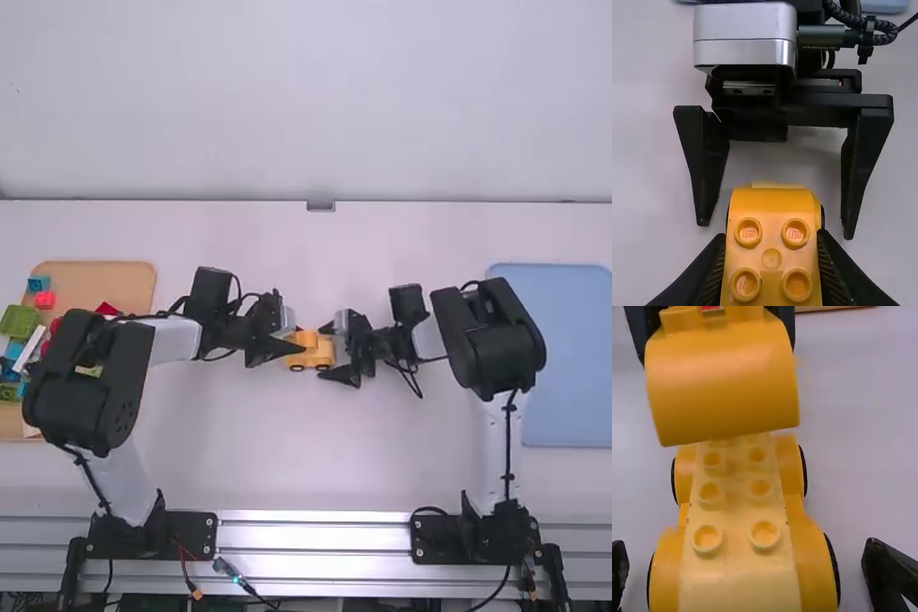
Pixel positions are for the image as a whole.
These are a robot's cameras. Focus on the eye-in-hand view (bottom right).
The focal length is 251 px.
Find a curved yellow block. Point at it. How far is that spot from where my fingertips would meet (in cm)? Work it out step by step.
Where the fingertips would meet: at (746, 553), depth ≈ 9.5 cm
Curved yellow block: at (721, 382), depth ≈ 5.4 cm
Ahead = object depth - fingertip depth = 5.4 - 9.5 = -4.1 cm
Right of the fingertips ≈ -0.6 cm
Down from the fingertips ≈ -5.2 cm
Straight-line distance = √(ahead² + right² + down²) = √((-4.1)² + (-0.6)² + (-5.2)²) = 6.6 cm
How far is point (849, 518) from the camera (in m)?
0.119
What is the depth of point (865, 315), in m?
0.326
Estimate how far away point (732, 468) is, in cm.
7.9
